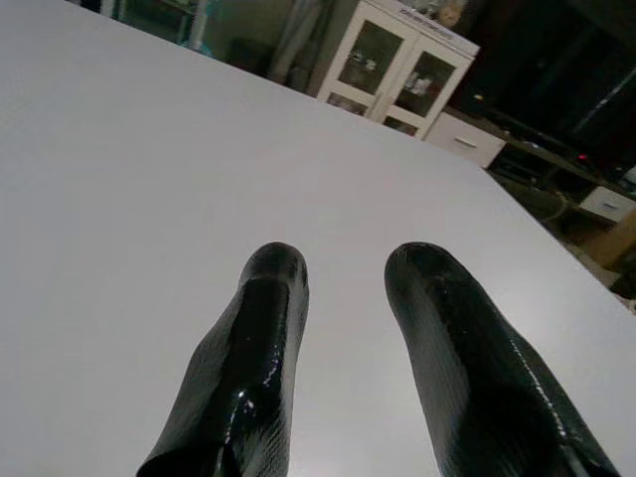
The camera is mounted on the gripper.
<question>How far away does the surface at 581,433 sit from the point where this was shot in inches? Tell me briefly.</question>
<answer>The surface at 581,433 sits about 2.3 in away.</answer>
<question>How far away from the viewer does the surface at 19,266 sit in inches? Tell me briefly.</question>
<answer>7.6 in.</answer>
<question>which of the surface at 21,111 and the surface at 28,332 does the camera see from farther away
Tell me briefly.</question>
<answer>The more distant is the surface at 21,111.</answer>
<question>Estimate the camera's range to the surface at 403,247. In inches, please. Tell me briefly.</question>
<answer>About 4.0 in from the camera.</answer>
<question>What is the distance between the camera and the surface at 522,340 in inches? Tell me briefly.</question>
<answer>2.7 in.</answer>
